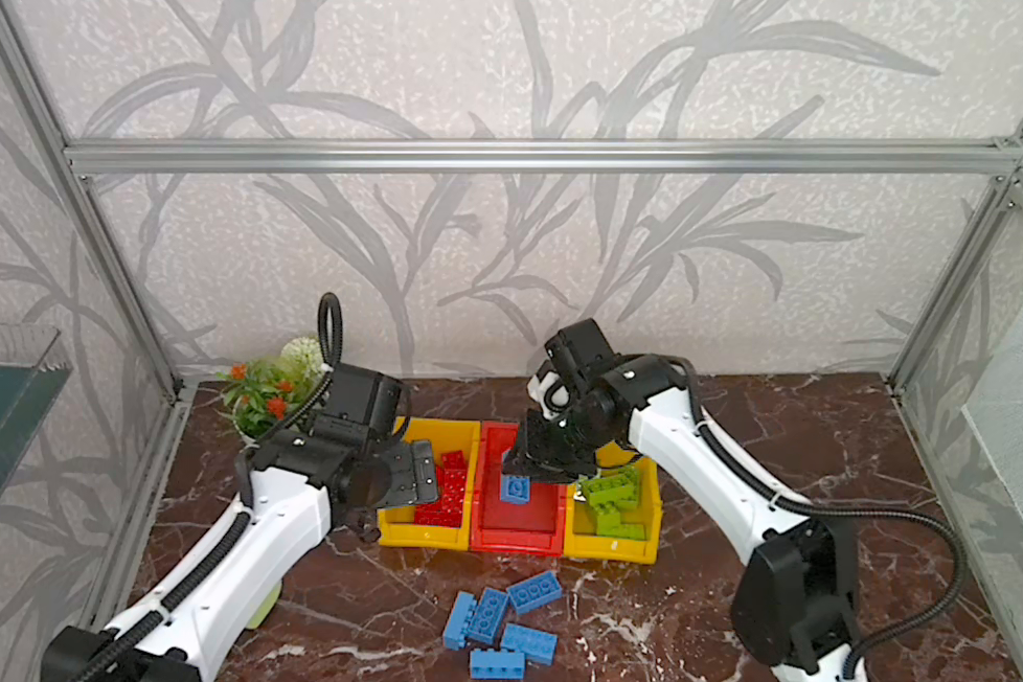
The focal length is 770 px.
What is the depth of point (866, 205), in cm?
104.4
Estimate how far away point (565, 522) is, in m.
0.985
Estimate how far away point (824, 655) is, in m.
0.649
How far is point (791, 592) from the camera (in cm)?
61.1
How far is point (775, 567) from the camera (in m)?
0.598
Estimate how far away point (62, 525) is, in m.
0.996
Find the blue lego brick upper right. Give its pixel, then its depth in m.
(531, 594), 0.966 m
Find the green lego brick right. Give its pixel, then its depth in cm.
(613, 524), 102.8 cm
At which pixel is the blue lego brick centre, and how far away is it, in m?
(539, 645), 0.932 m
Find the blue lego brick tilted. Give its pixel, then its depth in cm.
(482, 622), 94.4 cm
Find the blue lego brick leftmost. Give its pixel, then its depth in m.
(463, 601), 0.952 m
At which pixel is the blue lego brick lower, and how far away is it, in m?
(497, 663), 0.906 m
